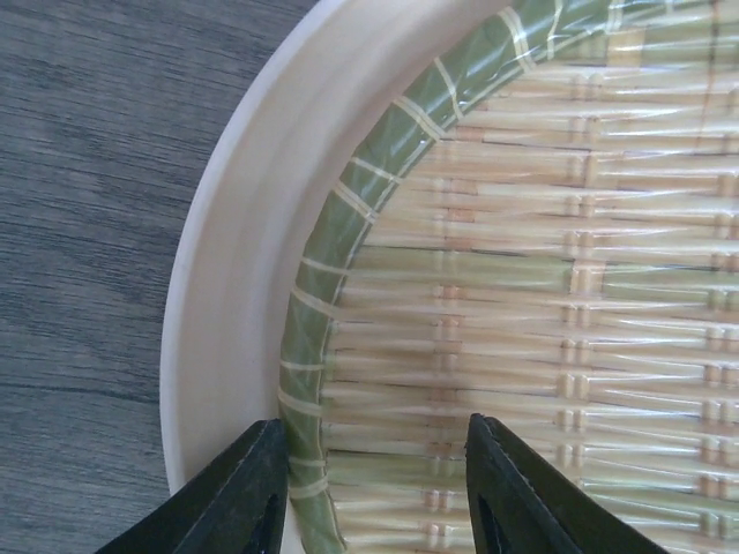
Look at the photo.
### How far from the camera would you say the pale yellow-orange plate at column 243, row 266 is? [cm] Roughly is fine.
Roughly 9 cm.

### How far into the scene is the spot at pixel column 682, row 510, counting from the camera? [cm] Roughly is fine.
It's roughly 10 cm from the lens.

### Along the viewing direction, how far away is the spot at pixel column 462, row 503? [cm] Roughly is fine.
Looks like 10 cm.

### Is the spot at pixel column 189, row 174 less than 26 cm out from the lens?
yes

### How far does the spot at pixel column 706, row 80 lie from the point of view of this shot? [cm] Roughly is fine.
9 cm from the camera.

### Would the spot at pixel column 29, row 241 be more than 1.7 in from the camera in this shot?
yes

